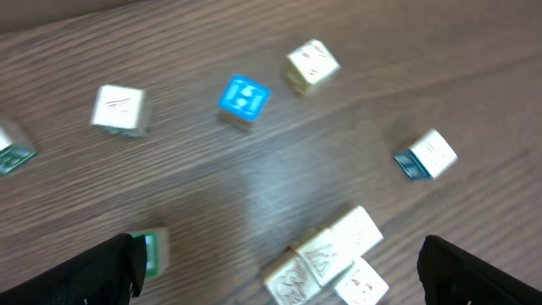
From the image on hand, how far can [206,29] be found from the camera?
0.253 m

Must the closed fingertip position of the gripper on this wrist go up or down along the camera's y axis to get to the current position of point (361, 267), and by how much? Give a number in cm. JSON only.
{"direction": "down", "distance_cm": 5.0}

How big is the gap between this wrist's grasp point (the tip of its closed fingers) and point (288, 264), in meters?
0.110

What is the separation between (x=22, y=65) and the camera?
22.9 centimetres

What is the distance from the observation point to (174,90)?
0.785 feet

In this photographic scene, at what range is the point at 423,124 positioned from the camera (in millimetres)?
259

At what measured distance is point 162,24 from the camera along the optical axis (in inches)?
9.84

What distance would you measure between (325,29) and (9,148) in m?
0.274

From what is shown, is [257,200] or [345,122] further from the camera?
[345,122]

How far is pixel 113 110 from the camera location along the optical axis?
0.659 feet

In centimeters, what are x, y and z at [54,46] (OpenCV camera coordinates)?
(-18.8, -9.3, 23.5)

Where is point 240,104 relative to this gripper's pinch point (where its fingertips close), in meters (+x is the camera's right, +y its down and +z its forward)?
(-0.023, -0.071, 0.113)

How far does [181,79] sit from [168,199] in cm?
10.5

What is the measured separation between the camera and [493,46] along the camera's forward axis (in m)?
0.285

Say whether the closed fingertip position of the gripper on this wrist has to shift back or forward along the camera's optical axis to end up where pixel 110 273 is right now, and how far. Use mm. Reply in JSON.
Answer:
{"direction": "back", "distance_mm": 17}

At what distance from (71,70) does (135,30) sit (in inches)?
2.53

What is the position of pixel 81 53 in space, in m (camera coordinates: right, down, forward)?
(-0.166, -0.086, 0.237)

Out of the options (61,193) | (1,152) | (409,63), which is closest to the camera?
(1,152)

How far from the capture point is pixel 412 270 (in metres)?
0.234

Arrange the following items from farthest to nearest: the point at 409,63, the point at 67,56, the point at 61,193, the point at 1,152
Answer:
1. the point at 409,63
2. the point at 67,56
3. the point at 61,193
4. the point at 1,152

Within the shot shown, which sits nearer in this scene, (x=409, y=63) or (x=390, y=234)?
(x=390, y=234)

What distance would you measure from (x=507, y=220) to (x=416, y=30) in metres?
0.202

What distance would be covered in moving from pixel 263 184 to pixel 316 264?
2.97 inches

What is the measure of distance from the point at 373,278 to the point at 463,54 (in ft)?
0.792

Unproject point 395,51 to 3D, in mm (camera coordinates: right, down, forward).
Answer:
(122, -101, 271)

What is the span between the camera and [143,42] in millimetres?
244

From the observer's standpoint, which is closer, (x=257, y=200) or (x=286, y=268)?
(x=286, y=268)
